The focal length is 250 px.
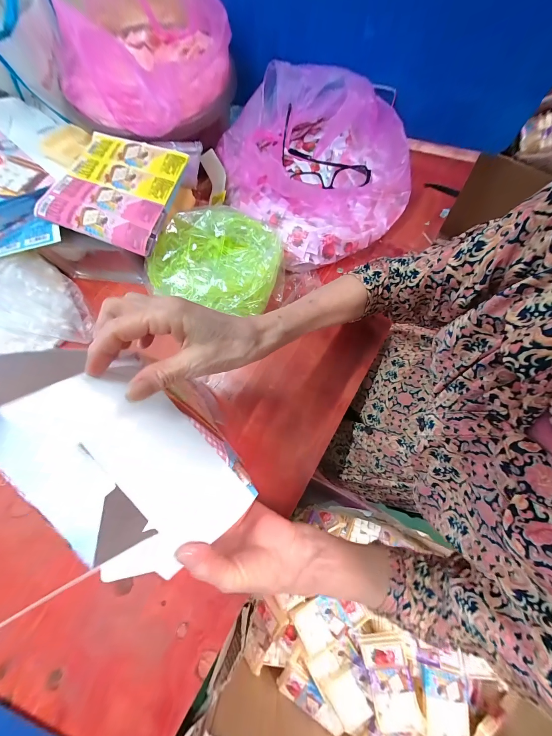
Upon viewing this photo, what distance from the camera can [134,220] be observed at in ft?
1.164

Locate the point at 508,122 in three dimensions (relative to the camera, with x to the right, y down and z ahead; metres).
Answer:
(0.410, -0.432, 0.424)

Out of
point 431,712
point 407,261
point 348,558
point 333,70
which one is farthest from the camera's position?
point 431,712

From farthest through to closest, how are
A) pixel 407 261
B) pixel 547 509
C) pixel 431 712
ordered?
pixel 431 712
pixel 407 261
pixel 547 509

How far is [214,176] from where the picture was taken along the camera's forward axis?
0.457 m

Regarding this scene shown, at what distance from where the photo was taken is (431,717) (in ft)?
1.370

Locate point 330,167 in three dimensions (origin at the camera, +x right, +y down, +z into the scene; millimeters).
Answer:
(95, -346, 426)

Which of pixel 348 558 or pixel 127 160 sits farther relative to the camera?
pixel 127 160

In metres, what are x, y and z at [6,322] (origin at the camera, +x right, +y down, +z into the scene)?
(-0.370, -0.063, 0.356)

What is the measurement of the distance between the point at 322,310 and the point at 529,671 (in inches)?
12.07

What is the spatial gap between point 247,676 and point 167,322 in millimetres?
718

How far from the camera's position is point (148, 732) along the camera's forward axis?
294mm

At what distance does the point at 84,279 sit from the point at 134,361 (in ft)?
1.272

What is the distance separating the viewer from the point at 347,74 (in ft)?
1.192

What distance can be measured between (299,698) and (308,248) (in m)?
0.825

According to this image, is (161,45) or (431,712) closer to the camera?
(431,712)

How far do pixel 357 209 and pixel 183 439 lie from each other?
0.420m

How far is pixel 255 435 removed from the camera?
367 mm

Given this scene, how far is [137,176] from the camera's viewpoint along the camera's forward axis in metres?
0.370

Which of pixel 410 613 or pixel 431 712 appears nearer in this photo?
pixel 410 613

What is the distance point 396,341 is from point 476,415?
23.0cm

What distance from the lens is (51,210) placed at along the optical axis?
1.197 feet

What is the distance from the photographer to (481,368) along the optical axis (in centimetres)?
22.4
